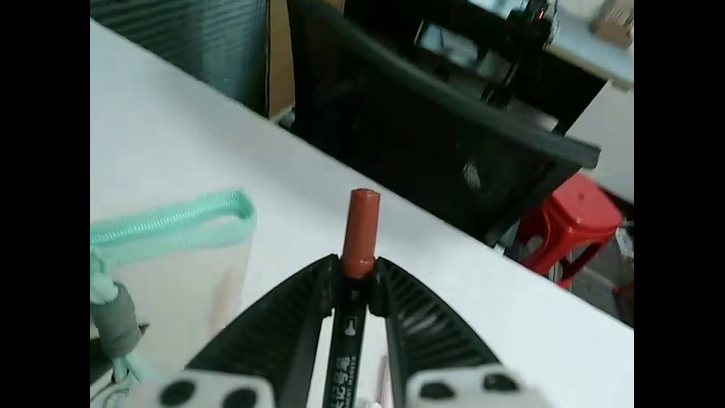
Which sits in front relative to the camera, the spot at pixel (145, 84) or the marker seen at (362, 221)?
marker seen at (362, 221)
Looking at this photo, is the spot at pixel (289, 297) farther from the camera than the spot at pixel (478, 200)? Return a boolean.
False
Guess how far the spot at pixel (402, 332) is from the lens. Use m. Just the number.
0.096
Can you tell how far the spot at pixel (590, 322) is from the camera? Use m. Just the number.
0.579
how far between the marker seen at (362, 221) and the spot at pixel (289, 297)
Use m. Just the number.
0.037
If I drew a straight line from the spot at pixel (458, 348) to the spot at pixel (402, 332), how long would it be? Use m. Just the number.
0.014
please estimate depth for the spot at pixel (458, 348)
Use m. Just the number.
0.090
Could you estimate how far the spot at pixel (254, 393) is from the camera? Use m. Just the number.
0.079
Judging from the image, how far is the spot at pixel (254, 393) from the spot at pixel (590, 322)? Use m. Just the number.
0.636
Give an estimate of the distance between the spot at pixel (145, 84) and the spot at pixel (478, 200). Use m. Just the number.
0.570
